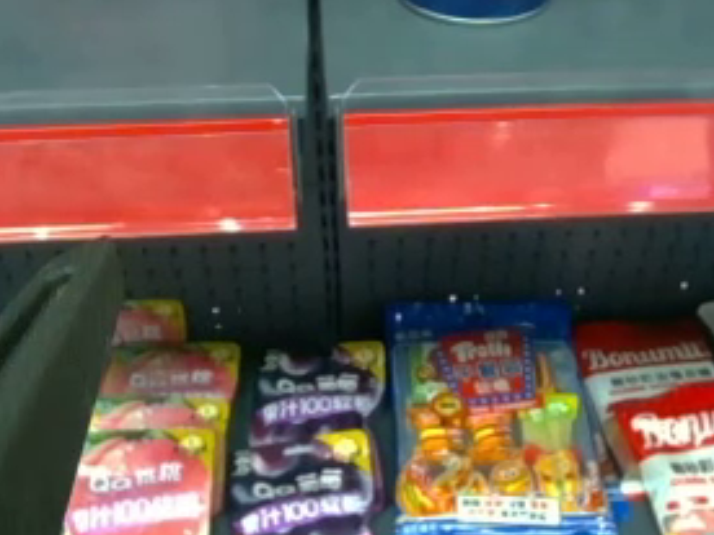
What's the range from the camera to point (151, 210)? A rough figure will do. Don't use digits. -> thirty centimetres
Find the depth of point (604, 401). A rough figure will do. Don't use digits. -> sixty-seven centimetres
At what distance from the camera does point (435, 262) appear? A rough figure will do. Don't use digits. -> seventy-five centimetres
Tell me the distance between the camera and point (521, 153). A rough figure will do. Don't use digits. -> thirty centimetres
